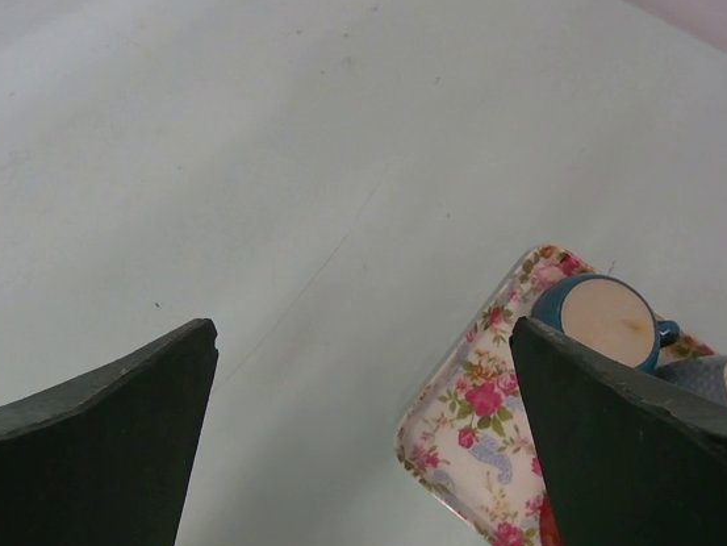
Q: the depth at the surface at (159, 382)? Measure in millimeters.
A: I'd estimate 109 mm.
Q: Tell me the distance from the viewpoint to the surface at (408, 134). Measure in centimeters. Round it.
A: Depth: 47 cm.
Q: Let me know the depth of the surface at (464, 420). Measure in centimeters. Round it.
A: Roughly 36 cm.
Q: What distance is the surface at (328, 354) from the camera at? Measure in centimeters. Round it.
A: It's 38 cm away.
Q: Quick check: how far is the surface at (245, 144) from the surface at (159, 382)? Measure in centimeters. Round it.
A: I get 38 cm.
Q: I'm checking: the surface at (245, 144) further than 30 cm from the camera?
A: yes
